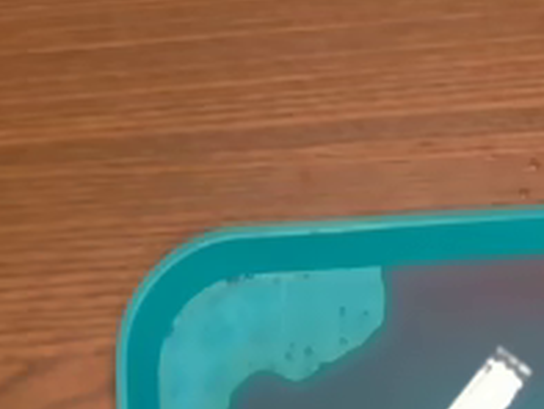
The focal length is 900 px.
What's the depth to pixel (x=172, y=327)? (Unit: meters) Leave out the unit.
0.333

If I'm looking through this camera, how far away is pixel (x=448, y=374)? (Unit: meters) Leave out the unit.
0.327

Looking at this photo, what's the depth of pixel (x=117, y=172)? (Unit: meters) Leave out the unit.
0.363

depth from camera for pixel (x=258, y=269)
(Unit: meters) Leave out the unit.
0.340

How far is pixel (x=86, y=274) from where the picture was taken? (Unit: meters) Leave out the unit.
0.346

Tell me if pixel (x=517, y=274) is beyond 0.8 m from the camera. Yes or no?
No.

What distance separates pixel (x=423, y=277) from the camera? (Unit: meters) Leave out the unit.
0.342

